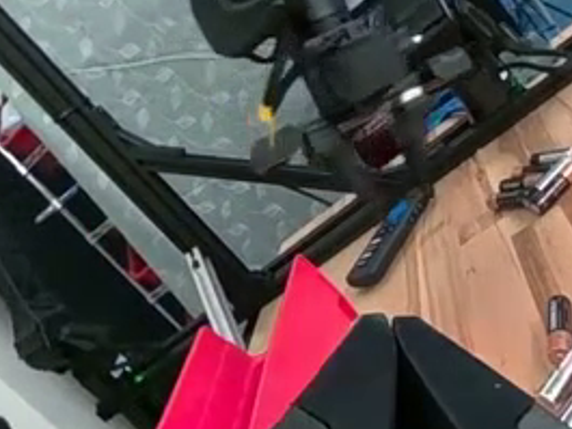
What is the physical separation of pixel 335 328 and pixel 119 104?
1935 millimetres

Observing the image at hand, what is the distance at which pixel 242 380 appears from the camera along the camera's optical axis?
53.0 centimetres

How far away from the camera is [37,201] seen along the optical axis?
2240 millimetres

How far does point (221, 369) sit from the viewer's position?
0.515 metres

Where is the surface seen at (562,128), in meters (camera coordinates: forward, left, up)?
(0.631, -0.255, 0.079)

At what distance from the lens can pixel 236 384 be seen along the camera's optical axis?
0.523 metres

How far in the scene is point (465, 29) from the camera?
0.704m

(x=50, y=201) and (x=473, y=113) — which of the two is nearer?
(x=473, y=113)

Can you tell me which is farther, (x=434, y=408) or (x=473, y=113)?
(x=473, y=113)

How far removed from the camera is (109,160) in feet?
2.570

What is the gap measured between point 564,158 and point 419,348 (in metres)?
0.505

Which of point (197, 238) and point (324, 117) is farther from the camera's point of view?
point (197, 238)

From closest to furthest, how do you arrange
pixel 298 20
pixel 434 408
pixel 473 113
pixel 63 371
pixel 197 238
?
pixel 434 408, pixel 298 20, pixel 473 113, pixel 197 238, pixel 63 371

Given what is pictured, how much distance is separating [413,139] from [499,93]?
0.243 metres

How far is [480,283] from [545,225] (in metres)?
0.066

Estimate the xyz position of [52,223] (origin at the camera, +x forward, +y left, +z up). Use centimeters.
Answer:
(224.9, 72.5, -2.8)

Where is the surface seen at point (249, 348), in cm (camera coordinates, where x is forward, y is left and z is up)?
(77.9, 3.9, -14.8)

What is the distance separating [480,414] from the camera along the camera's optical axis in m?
0.070

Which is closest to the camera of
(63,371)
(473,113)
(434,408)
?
(434,408)

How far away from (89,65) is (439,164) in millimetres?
1738

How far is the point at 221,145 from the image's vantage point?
233.4 centimetres

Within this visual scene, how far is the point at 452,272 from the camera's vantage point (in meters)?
0.557

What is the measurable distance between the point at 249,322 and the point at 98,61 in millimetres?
1598
